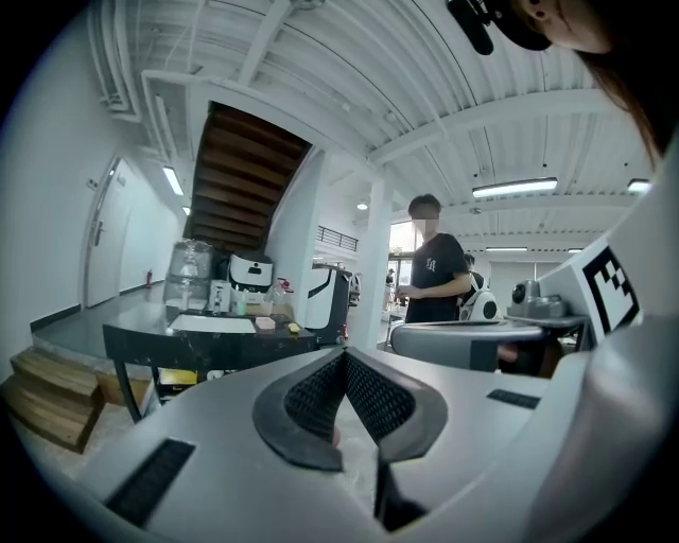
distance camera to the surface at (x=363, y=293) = 2.0 meters
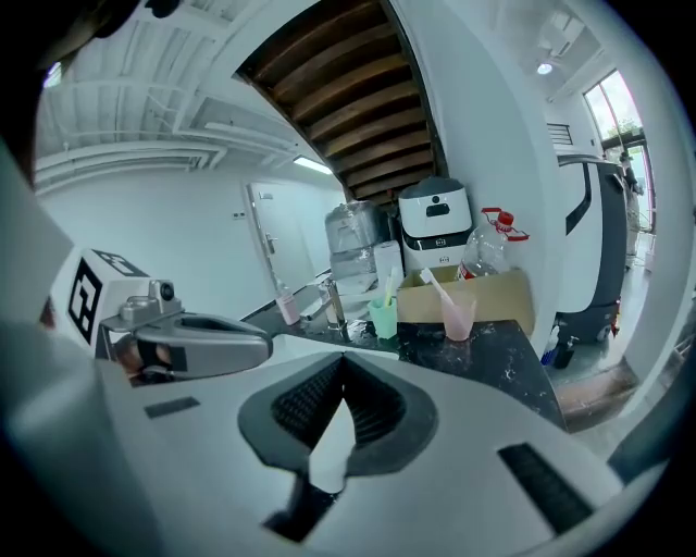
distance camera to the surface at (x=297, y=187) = 3.1 meters
